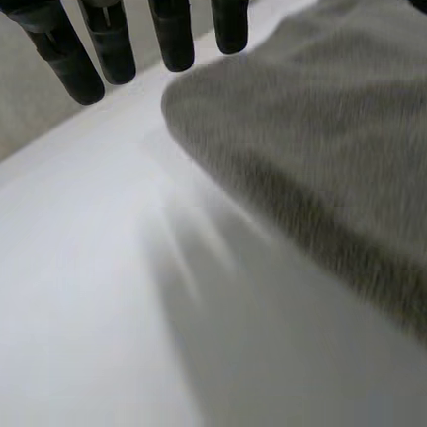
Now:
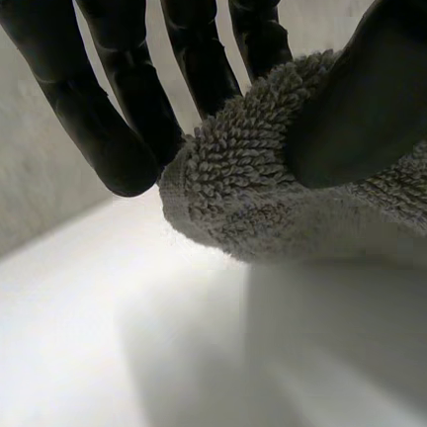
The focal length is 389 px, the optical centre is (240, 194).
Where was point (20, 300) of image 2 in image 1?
[122, 118]
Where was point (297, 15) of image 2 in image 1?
out of view
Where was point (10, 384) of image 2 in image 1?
[137, 149]
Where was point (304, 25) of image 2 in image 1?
out of view
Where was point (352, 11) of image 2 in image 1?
out of view
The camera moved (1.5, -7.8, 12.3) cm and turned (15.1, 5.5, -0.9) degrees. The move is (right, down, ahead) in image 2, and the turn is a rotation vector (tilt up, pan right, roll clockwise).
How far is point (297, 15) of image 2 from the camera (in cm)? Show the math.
Match in image 1: out of view, so can't triangulate
Estimated depth: about 67.8 cm
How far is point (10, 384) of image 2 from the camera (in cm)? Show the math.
Match in image 1: (137, 149)
Lens distortion: small
Without the rotation = (137, 149) rotated by (-15.1, -5.5, 0.9) degrees = (95, 250)
Parallax in y = 250 - 384 = -134 px
Pixels from centre = 250 - 194 = 56 px
Depth = (focal length * move down - pixels from centre * move ahead) / parallax = (389 * (-7.8) - 56 * 12.3) / (-134) = (-3034.2 - 688.8) / (-134) = -3723 / (-134) = 27.8 cm
